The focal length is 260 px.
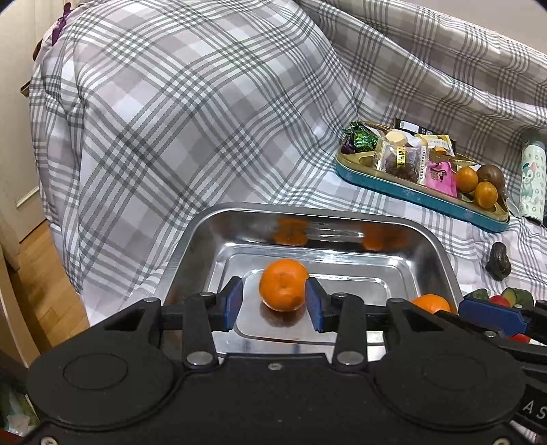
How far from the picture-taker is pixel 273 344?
0.184 meters

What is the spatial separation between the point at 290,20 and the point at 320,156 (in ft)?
0.861

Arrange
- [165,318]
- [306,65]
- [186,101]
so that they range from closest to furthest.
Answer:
[165,318]
[186,101]
[306,65]

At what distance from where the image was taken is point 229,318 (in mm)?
101

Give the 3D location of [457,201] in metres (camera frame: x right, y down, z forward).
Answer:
(0.252, -0.029, 0.287)

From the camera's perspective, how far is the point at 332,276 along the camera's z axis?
234mm

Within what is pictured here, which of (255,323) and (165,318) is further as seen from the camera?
(255,323)

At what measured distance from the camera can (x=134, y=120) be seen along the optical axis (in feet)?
0.656

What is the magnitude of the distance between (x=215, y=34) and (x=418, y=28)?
1.178ft

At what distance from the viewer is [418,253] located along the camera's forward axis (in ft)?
0.766

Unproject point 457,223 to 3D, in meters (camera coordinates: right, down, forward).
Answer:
(0.251, 0.001, 0.287)

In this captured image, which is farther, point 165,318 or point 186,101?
point 186,101

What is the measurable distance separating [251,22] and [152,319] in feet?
1.313

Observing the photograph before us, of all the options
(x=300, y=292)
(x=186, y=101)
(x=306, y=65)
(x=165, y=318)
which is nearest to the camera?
(x=165, y=318)

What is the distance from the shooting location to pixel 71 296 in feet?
2.634

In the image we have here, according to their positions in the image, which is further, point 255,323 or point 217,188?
point 217,188

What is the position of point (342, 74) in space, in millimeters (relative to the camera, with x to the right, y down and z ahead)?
(129, -289, 425)

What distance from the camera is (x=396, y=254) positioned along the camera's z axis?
9.68 inches

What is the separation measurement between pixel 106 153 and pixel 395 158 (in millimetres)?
348

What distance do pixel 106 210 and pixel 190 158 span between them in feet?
0.346

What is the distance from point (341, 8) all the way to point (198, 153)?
1.367ft

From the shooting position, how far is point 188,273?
207 mm

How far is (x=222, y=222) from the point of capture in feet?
0.831
